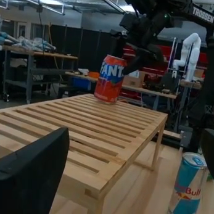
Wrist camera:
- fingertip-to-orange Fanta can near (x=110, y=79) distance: 42 cm
